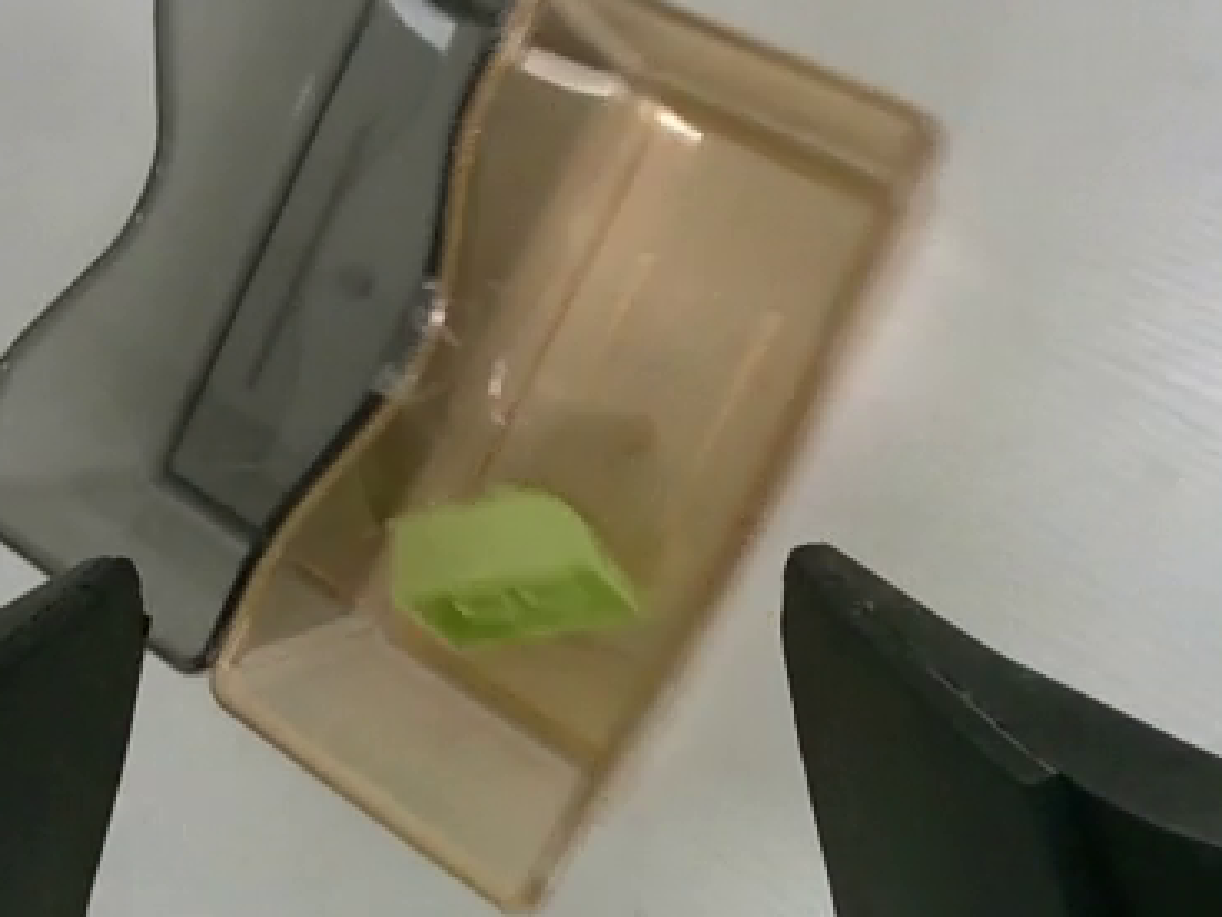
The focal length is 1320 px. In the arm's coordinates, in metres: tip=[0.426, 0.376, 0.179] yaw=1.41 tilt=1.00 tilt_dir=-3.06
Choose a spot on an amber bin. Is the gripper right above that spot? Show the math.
Amber bin: at (675, 217)
Where the gripper would land: (726, 544)
Offset right in the image ~ -0.009 m
Offset up in the image ~ 0.073 m
Image right, in the arm's axes = (cos(yaw), sin(yaw)) = (cos(1.41), sin(1.41)) = (0.160, 0.987)
Image up, in the arm's axes = (-sin(yaw), cos(yaw)) = (-0.987, 0.160)
Move = offset right * image right + offset up * image up = -0.009 * (0.160, 0.987) + 0.073 * (-0.987, 0.160) = (-0.073, 0.003) m
Goal = tip + move = (0.426, 0.376) + (-0.073, 0.003) = (0.353, 0.379) m
Length of the move = sqrt((-0.073)**2 + 0.003**2) = 0.073 m
Lined up (within 0.02 m)? 0.073 >= 0.02, so no
